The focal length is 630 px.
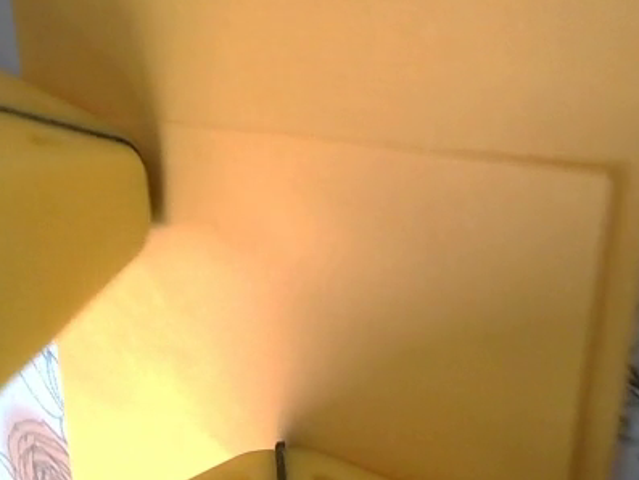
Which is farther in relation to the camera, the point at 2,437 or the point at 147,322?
the point at 2,437

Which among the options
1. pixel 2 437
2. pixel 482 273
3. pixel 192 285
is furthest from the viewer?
pixel 2 437

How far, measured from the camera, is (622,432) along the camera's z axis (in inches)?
2.56

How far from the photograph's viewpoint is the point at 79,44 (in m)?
0.091

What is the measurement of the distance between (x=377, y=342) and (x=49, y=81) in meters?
0.066

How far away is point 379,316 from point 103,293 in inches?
2.11

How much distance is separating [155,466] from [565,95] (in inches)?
3.67

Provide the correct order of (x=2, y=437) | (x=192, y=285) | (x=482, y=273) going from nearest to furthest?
(x=482, y=273)
(x=192, y=285)
(x=2, y=437)

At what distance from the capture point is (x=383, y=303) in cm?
7.5

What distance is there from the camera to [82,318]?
0.368 ft

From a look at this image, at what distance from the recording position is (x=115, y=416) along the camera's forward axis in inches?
4.56

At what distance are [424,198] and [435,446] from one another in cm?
3.1

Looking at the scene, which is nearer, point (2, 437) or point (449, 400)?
point (449, 400)

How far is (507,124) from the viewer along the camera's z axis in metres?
0.062

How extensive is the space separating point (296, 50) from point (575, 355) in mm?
44

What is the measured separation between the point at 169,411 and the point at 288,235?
4.5cm

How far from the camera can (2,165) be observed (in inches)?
2.57

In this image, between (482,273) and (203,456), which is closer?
(482,273)

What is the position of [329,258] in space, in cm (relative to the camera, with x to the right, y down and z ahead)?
(0.1, 0.2, 7.8)

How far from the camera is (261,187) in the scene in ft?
0.263

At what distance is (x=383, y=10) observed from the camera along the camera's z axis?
6.5 centimetres

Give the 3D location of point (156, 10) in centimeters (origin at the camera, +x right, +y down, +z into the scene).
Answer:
(-2.2, -3.0, 8.2)

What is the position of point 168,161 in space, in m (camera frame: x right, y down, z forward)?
(-0.022, -0.011, 0.088)
